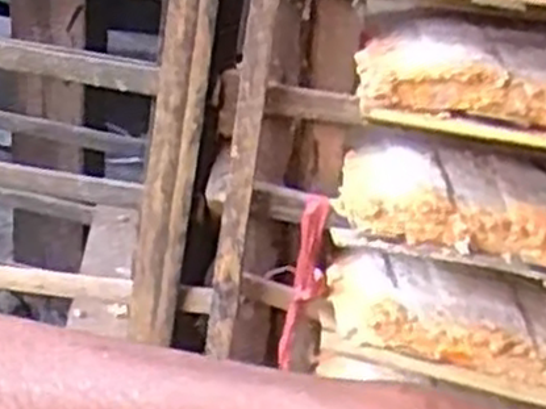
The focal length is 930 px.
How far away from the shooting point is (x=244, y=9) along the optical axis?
665 mm

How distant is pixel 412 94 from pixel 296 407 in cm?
36.3

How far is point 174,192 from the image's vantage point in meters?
0.729

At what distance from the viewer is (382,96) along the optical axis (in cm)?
59.3

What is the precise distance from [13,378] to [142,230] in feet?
1.573

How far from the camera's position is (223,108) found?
0.700 m

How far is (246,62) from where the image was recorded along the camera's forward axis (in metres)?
0.674

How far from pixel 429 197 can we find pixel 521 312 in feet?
0.364

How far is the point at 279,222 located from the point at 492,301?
5.95 inches

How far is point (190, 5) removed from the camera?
670 millimetres

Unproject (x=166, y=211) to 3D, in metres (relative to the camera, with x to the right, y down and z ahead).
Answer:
(-0.083, 0.005, 0.735)

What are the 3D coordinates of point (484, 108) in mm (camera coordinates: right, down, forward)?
(119, -58, 592)

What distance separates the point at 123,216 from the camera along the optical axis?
1057mm

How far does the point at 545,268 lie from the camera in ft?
2.064

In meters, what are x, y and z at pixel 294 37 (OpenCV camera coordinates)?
(0.013, -0.118, 0.673)

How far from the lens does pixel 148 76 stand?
2.300 feet
